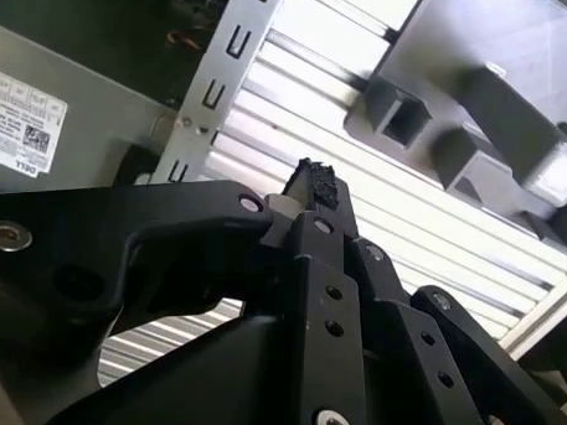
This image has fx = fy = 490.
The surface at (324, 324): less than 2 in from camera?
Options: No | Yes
No
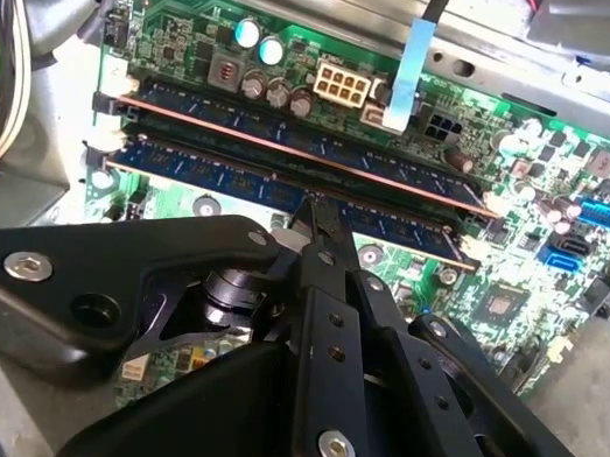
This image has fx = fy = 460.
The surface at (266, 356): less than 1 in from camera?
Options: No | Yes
No
